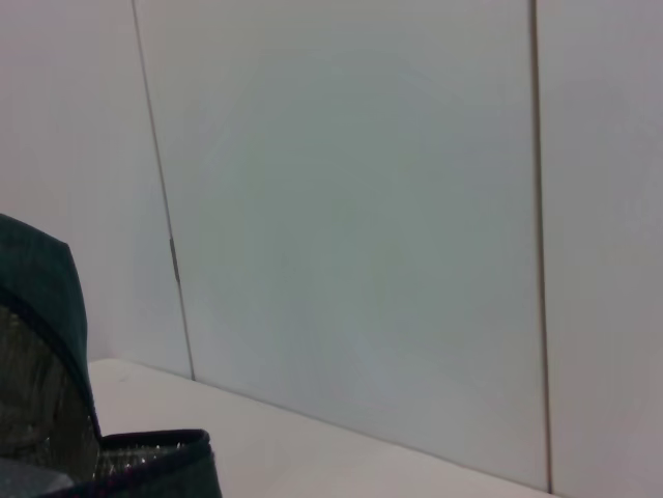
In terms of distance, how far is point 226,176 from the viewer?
0.514 meters

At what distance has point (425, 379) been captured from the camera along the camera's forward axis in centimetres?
43.7

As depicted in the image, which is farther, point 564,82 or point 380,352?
point 380,352

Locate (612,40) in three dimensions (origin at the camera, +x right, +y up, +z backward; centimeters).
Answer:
(13.7, 10.5, -31.6)

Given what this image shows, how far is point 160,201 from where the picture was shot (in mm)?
577

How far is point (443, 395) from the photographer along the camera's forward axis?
1.412 ft

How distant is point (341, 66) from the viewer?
0.418 metres

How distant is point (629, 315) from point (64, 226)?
58.2cm

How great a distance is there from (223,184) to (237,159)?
2.9cm

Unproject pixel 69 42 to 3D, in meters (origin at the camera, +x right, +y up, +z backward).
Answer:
(-0.257, 0.200, -0.606)

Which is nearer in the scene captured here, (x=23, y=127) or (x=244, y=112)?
(x=244, y=112)

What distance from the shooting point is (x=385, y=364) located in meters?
0.456

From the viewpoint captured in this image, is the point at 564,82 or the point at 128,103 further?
the point at 128,103

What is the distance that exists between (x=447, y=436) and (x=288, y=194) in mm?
209

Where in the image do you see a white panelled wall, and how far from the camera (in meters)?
[363, 208], 0.434 meters

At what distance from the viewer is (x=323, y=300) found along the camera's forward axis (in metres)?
0.481

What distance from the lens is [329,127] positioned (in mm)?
436
